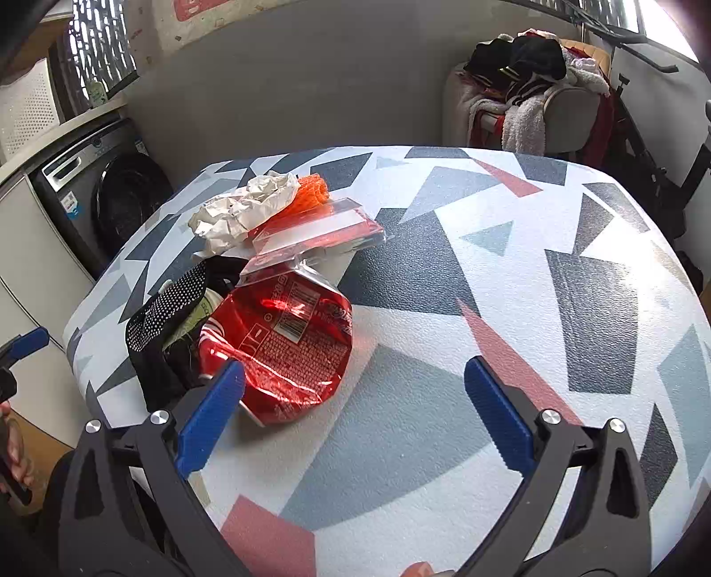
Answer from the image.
Question: nearer the camera? the red plastic packet located at column 285, row 351 or the crumpled paper wad located at column 240, row 211
A) the crumpled paper wad
B) the red plastic packet
Answer: B) the red plastic packet

Question: Find the depth of the worktop located at column 415, row 414.
A) 11.3 inches
B) 5.8 inches
Answer: B) 5.8 inches

Question: Is the point at column 154, row 438 less than 5 inches out from the lens?
A) No
B) Yes
Answer: B) Yes

Question: Let me know the depth of the point at column 397, row 511.
A) 1.2 inches
B) 2.8 inches
C) 4.3 inches
D) 1.9 inches
Answer: C) 4.3 inches

Question: The crumpled paper wad located at column 240, row 211 is how far from the red plastic packet located at column 285, row 351?
A) 20.6 inches
B) 7.8 inches
C) 4.8 inches
D) 12.7 inches
Answer: C) 4.8 inches

Question: What is the depth value of the point at column 549, row 416?
A) 7.1 inches
B) 1.4 inches
C) 4.2 inches
D) 2.5 inches
Answer: D) 2.5 inches

